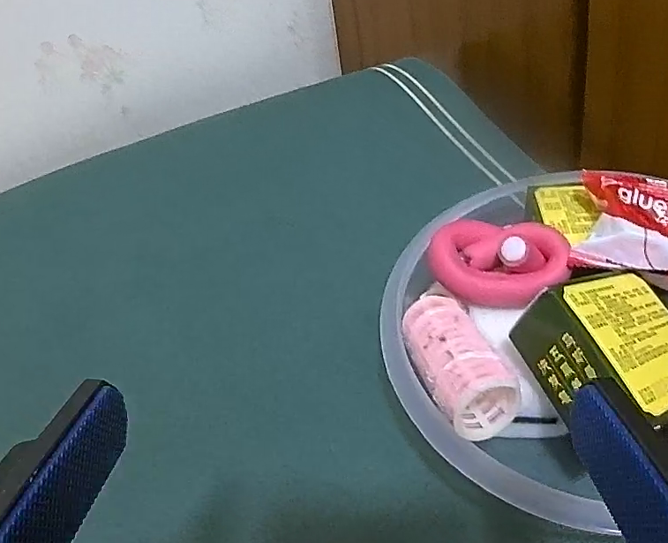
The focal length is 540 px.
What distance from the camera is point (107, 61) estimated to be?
0.57m

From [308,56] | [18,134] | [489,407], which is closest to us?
[489,407]

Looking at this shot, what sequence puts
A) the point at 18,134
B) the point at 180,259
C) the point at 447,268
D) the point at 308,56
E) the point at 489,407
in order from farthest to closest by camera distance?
the point at 308,56, the point at 18,134, the point at 180,259, the point at 447,268, the point at 489,407

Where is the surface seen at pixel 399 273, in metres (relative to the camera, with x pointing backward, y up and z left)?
(-0.262, -0.001, -0.032)

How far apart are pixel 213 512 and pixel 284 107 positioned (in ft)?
0.99

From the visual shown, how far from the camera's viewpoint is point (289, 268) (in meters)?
0.32

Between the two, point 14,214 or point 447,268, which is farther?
point 14,214

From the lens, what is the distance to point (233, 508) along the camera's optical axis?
8.80 inches

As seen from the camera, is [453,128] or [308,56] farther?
[308,56]

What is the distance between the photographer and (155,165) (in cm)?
38.0

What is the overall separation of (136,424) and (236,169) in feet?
0.62

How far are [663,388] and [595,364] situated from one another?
2.7 cm

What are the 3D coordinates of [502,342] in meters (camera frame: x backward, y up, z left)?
(-0.225, -0.031, -0.072)

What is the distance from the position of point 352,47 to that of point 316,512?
558 millimetres

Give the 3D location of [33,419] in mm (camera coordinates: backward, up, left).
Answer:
(-268, -87, 169)

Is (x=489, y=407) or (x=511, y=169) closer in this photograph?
(x=489, y=407)

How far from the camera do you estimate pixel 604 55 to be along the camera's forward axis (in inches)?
11.73

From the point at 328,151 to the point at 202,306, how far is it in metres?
0.14

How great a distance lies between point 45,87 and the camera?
55.1 centimetres

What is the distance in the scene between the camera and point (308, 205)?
34.9cm

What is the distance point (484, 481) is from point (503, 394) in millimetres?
33

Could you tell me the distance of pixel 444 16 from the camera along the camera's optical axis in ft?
1.44

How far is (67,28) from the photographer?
52.6cm
